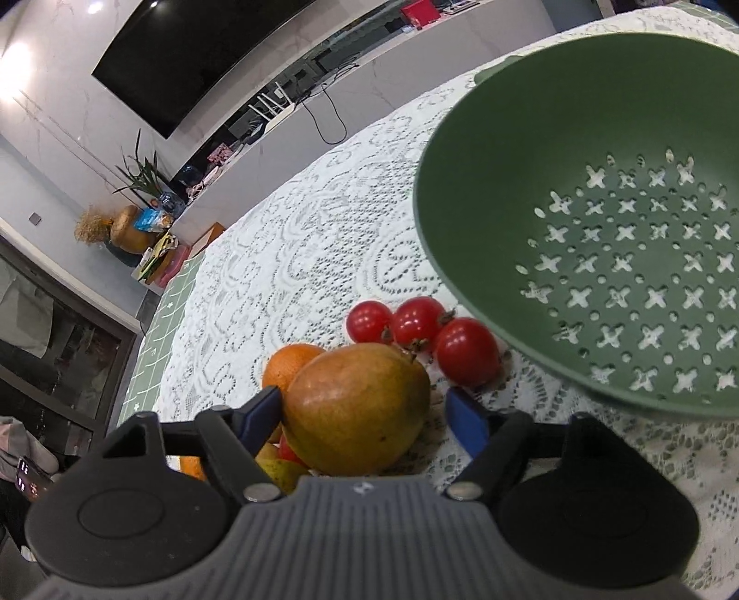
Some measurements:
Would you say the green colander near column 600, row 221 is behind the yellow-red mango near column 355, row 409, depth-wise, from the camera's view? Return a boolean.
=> True
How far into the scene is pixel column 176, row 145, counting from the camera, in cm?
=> Approximately 172.4 cm
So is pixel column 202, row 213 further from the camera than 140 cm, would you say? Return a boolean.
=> True
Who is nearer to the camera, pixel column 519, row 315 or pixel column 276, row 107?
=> Pixel column 519, row 315
